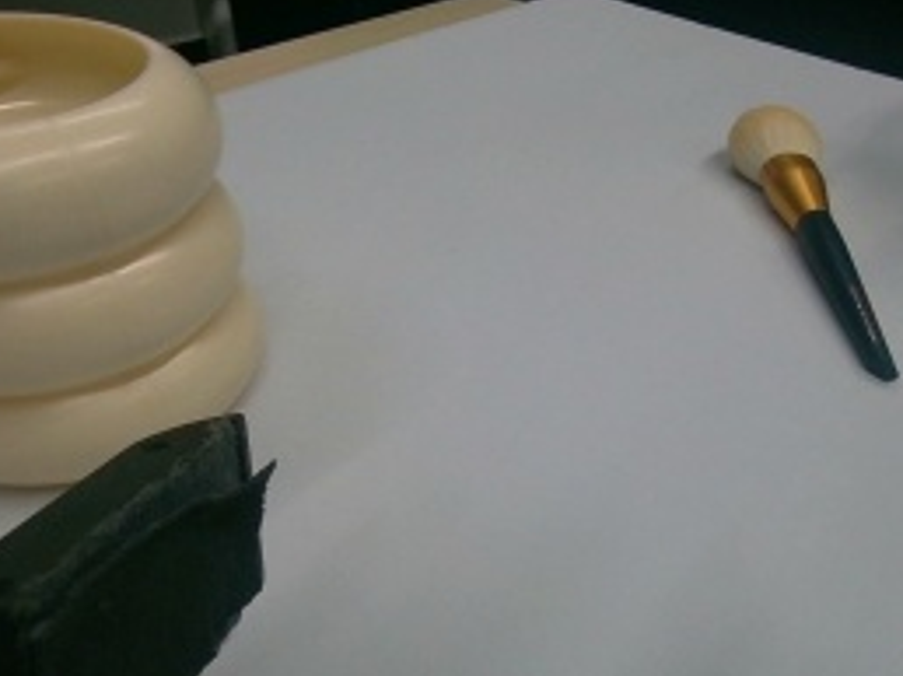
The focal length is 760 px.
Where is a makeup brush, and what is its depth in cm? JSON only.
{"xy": [775, 138], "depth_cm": 36.9}
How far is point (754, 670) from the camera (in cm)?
18.6
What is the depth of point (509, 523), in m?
0.212
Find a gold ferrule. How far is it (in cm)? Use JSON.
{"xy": [792, 183], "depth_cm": 35.1}
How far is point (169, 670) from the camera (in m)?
0.072
